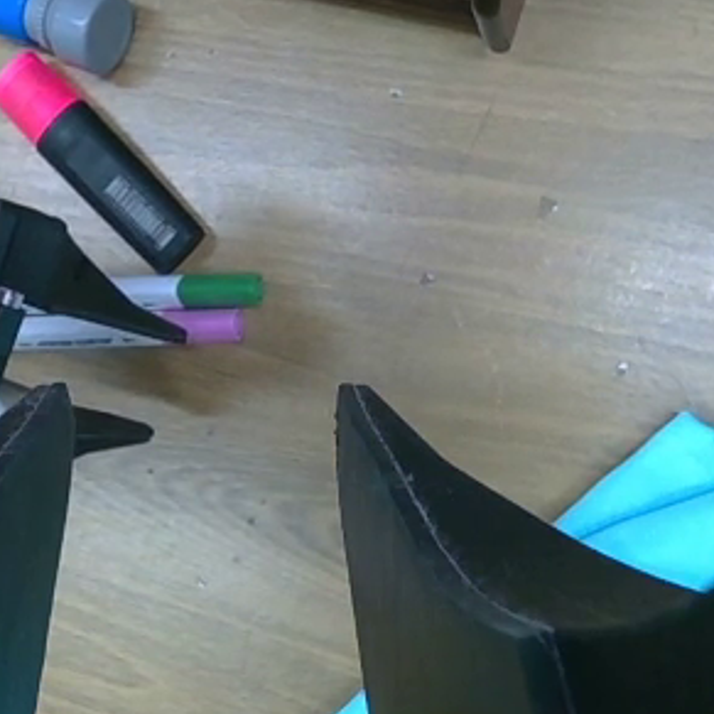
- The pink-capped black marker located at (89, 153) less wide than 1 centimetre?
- no
